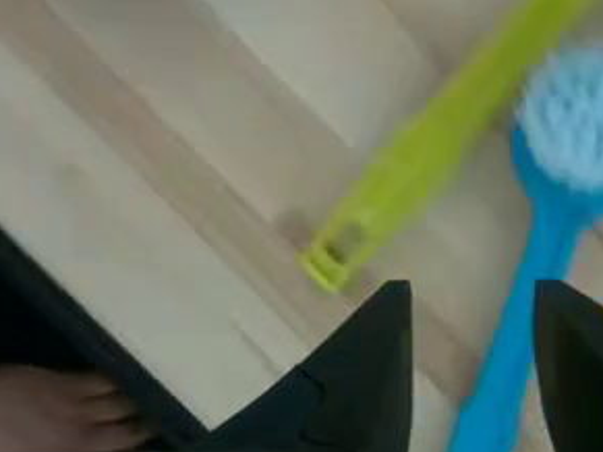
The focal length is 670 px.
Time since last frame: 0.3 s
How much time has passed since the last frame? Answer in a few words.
0.3 seconds

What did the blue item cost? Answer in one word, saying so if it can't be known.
Unknown

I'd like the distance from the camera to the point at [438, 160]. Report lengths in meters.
0.196

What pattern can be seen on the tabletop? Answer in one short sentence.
It has wood-like bands in lighter and darker tan.

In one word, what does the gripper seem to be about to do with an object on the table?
Grasping

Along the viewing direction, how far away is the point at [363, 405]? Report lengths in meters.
0.067

